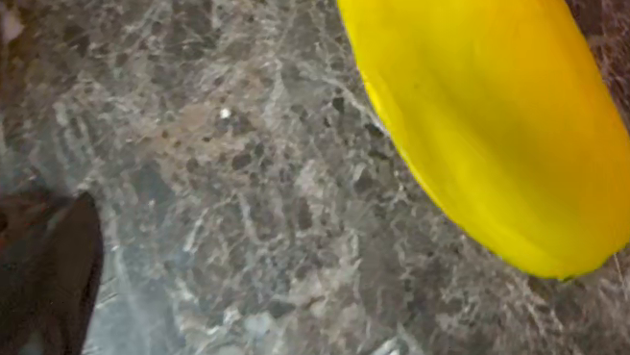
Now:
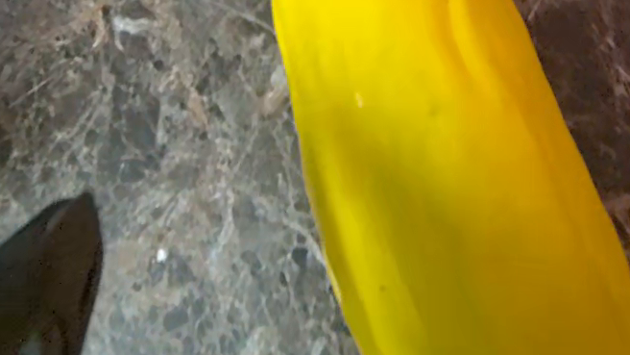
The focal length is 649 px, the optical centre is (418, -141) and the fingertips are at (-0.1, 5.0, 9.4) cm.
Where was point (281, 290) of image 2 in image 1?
[326, 130]
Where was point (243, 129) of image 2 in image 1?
[283, 11]
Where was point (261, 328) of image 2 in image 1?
[312, 160]
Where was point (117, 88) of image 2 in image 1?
out of view
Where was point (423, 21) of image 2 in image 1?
out of view
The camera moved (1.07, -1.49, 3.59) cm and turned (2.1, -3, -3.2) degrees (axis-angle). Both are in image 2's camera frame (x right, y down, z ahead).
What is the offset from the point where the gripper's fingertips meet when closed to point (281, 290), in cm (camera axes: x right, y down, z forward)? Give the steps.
In image 1: (326, 130)
Lens distortion: small
Corrected for the turn = (326, 130) rotated by (-2.1, 3, 3.2) degrees = (343, 152)
Shift in y = 152 - 290 = -138 px
Pixels from centre = 152 - (-141) = 293 px
Depth = (focal length * move down - pixels from centre * move ahead) / shift = (649 * (-1.49) - 293 * 3.59) / (-138) = (-967.01 - 1051.87) / (-138) = -2018.88 / (-138) = 14.6 cm
Right of the camera: about -3.1 cm
Down from the camera: about 9.1 cm
From the fingertips = (right, down, depth) - fingertips = (-3.1, 9.1, 14.6) - (-0.1, 5.0, 9.4) = (-3.0, 4.1, 5.2) cm
Is that point where the fingertips would close? no
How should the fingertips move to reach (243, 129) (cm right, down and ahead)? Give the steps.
In image 1: (283, 11)
Lens distortion: small
Corrected for the turn = (283, 11) rotated by (-2.1, 3, 3.2) degrees = (308, 28)
Shift in y = 28 - 129 = -101 px
Pixels from centre = 28 - (-141) = 169 px
Depth = (focal length * move down - pixels from centre * move ahead) / shift = (649 * (-1.49) - 169 * 3.59) / (-101) = (-967.01 - 606.71) / (-101) = -1573.72 / (-101) = 15.6 cm
Right of the camera: about -4.2 cm
Down from the camera: about 6.0 cm
From the fingertips = (right, down, depth) - fingertips = (-4.2, 6.0, 15.6) - (-0.1, 5.0, 9.4) = (-4.1, 1.0, 6.2) cm
Is that point where the fingertips would close? no
